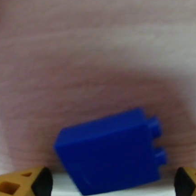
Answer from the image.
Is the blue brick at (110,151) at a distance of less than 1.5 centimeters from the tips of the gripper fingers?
No
